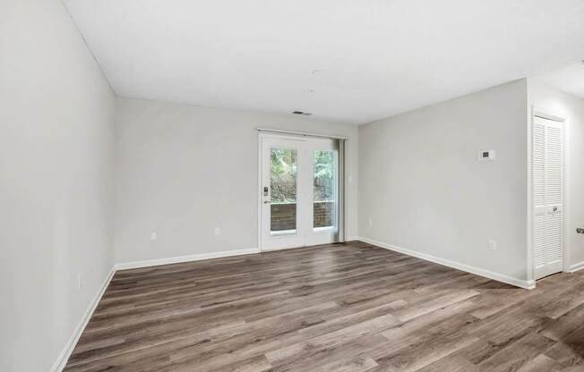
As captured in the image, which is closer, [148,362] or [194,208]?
[148,362]

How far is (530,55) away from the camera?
2.59m

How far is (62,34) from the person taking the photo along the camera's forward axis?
1.83 m

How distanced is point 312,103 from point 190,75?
5.94 feet

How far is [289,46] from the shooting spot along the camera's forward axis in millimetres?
2439

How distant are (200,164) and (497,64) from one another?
396 centimetres

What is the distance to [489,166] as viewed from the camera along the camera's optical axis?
3.47 metres

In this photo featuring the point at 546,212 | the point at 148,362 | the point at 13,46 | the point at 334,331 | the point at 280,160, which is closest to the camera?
the point at 13,46

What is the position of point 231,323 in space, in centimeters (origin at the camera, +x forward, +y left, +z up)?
(236, 52, -119)

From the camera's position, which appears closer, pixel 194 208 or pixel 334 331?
pixel 334 331

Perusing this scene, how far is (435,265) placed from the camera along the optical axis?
403 centimetres

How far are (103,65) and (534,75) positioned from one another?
15.3ft

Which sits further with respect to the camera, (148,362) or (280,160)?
(280,160)

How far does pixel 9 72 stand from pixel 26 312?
3.79ft

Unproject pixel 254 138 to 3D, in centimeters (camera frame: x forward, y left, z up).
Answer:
(471, 64, 83)

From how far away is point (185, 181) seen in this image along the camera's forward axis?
4223mm

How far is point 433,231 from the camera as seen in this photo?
13.8ft

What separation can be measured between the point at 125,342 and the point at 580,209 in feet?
18.4

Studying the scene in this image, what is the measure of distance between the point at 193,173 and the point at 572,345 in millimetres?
4495

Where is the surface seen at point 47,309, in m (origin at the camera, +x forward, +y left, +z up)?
(1.62, 1.44, -0.73)

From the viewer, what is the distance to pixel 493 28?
84.2 inches

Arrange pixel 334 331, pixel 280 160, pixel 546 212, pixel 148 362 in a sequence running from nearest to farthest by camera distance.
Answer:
pixel 148 362, pixel 334 331, pixel 546 212, pixel 280 160

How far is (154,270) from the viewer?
381cm
